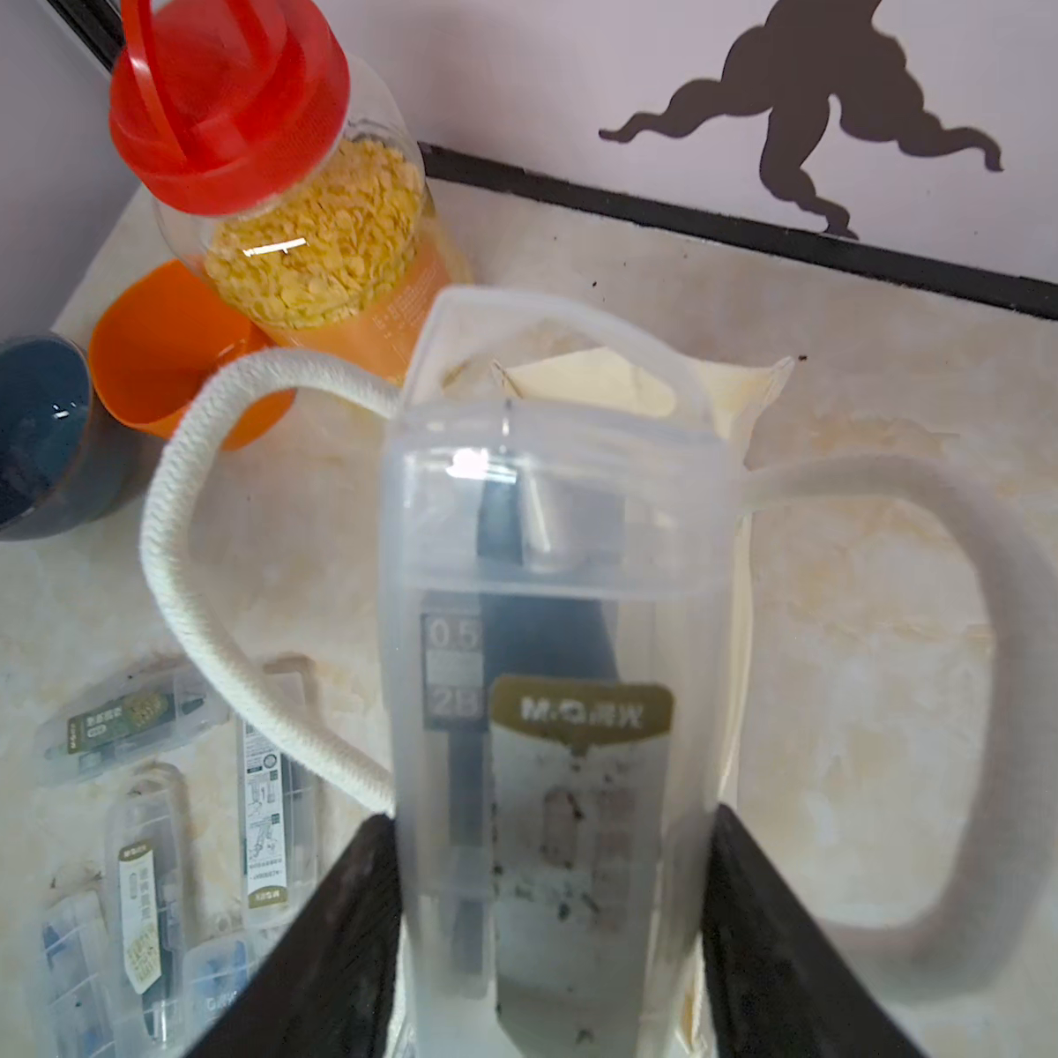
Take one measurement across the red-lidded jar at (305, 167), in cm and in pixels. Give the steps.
Actual size ≈ 13.4 cm
Endpoints: (167, 242), (400, 116)
Size in pixels = √((400 - 167)² + (242 - 116)²) = 265 px
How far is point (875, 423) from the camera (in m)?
0.37
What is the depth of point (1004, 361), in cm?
37.0
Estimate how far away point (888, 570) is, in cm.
34.7
